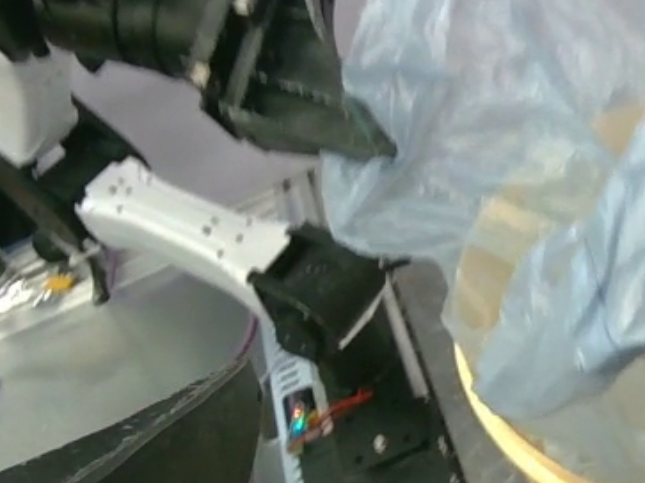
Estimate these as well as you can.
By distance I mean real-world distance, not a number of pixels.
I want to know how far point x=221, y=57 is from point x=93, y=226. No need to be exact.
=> approx 13 in
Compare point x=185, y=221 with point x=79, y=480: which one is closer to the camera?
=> Point x=79, y=480 is in front.
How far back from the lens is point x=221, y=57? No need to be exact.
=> Around 16 in.
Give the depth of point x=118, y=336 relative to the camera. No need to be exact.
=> Approximately 32 in.
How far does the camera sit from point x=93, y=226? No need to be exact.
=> Approximately 27 in.
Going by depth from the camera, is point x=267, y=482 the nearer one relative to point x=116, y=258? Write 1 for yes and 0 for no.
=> 1
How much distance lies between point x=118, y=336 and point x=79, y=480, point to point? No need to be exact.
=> Just about 30 in.
